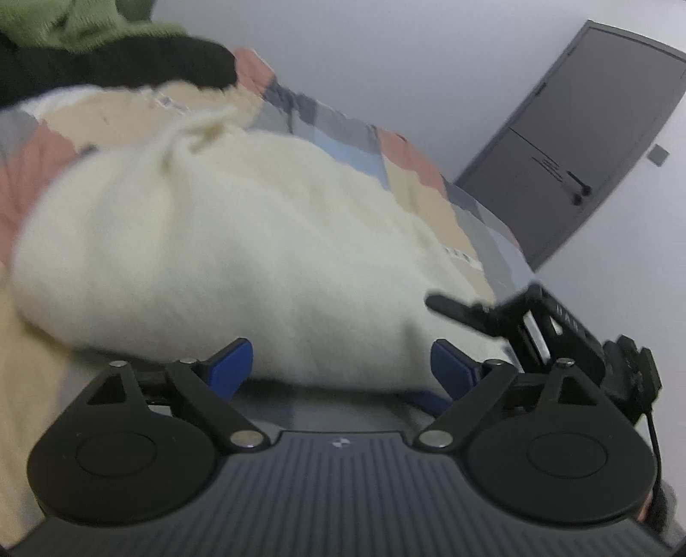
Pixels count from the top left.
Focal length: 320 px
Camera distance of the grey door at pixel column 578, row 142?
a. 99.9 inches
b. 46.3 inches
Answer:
b.
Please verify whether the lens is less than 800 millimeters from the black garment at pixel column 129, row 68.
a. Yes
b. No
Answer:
a.
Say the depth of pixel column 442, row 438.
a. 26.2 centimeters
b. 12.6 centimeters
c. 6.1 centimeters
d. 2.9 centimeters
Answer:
c.
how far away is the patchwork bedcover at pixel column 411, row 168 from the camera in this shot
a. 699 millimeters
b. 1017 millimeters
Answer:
a.
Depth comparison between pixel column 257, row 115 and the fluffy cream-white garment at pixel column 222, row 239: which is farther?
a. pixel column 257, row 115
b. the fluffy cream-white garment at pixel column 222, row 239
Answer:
a.
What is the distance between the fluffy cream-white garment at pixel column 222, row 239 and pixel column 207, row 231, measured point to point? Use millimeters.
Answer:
11 millimeters
